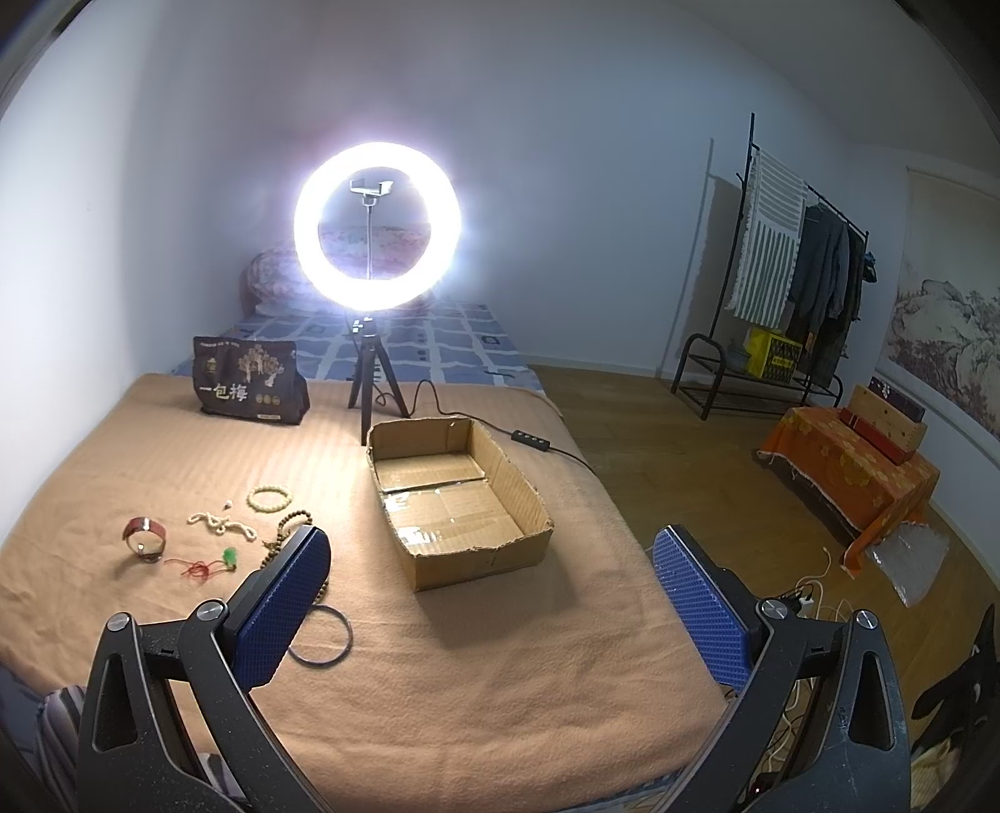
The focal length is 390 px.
Prompt: How wide should I open the fingers to get around the box seen at column 463, row 512? In inches, please.
Response: 7.1in

Prompt: Could you tell me how far apart the black snack bag seen at column 251, row 379 and the box seen at column 463, row 512 really are? In inches, please.
Response: 17.3in

Prompt: Depth-wise, the black snack bag seen at column 251, row 379 or the box seen at column 463, row 512: which comes first?
Response: the box

